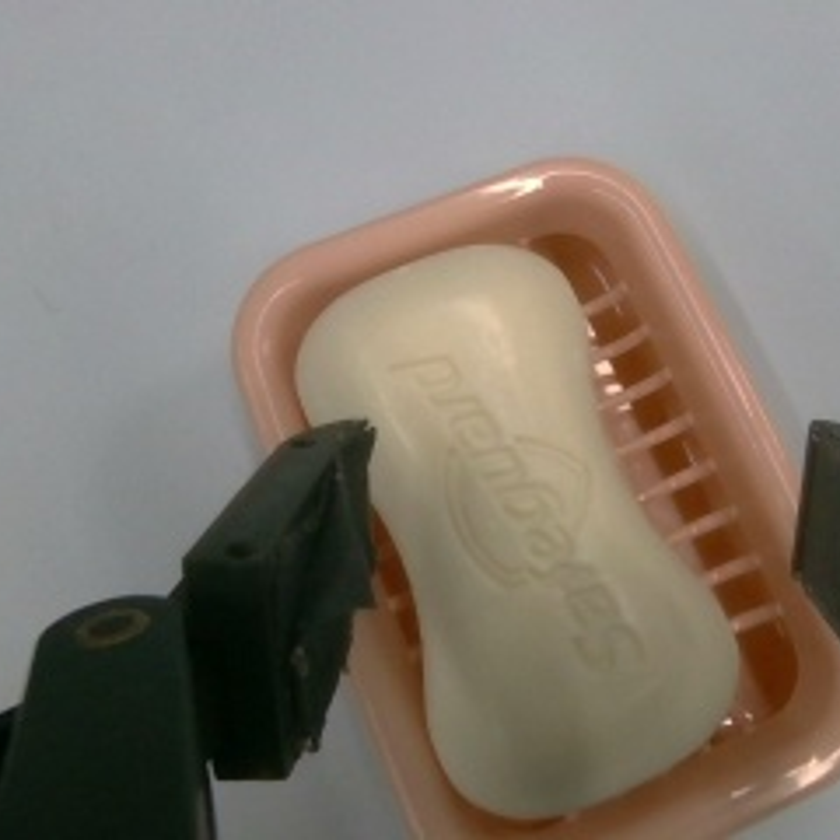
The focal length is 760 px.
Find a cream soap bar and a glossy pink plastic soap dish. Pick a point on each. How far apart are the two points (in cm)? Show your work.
Cream soap bar: pixel (519, 526), depth ≈ 12.3 cm
Glossy pink plastic soap dish: pixel (687, 299), depth ≈ 14.5 cm
Difference across the image ≈ 5.1 cm
Depth difference = 14.5 - 12.3 = 2.2 cm
Straight-line distance = sqrt(difference across the image^2 + depth difference^2) = sqrt(5.1^2 + 2.2^2) = 5.6 cm
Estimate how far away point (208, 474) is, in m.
0.16
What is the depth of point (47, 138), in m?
0.17
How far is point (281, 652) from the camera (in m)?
0.07
